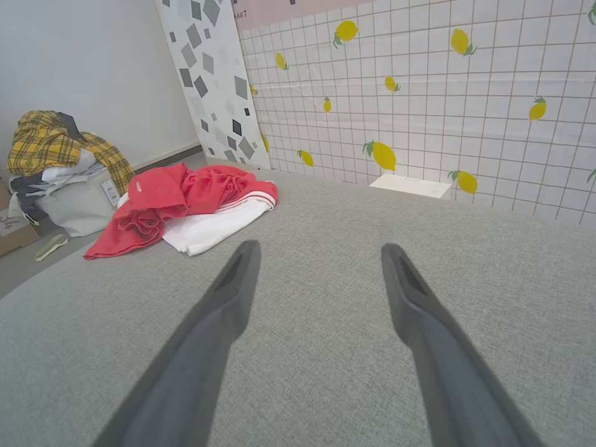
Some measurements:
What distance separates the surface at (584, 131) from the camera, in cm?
About 60.1 centimetres.
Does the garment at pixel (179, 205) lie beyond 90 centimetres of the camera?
No
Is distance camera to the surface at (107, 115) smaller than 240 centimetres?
Yes
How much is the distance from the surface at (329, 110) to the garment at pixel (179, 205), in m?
About 0.751 metres apart.
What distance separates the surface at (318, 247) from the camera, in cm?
About 33.0 centimetres.
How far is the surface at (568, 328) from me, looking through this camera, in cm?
The camera is 19.9 centimetres from the surface at (568, 328).
